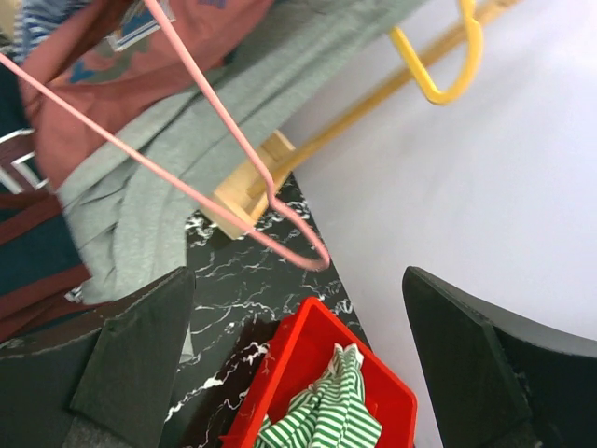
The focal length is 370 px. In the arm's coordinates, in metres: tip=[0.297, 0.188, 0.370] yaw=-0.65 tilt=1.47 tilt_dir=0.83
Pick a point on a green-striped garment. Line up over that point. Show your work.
Green-striped garment: at (328, 415)
Spot straight below the gripper: (62, 386)
Offset right in the picture ≈ 0.272 m
Offset up in the picture ≈ -0.018 m
Picture right, in the arm's axes = (cos(yaw), sin(yaw)) = (cos(-0.65), sin(-0.65)) = (0.796, -0.605)
Picture up, in the arm's axes = (-sin(yaw), cos(yaw)) = (0.605, 0.796)
Move = offset right × picture right + offset up × picture up = 0.272 × (0.796, -0.605) + (-0.018) × (0.605, 0.796) = (0.206, -0.179) m
Goal = tip + move = (0.297, 0.188) + (0.206, -0.179) = (0.503, 0.009) m
Distance to move = √(0.206² + (-0.179)²) = 0.273 m
Lined up before moving (within 0.02 m)? 0.273 ≥ 0.02, so no
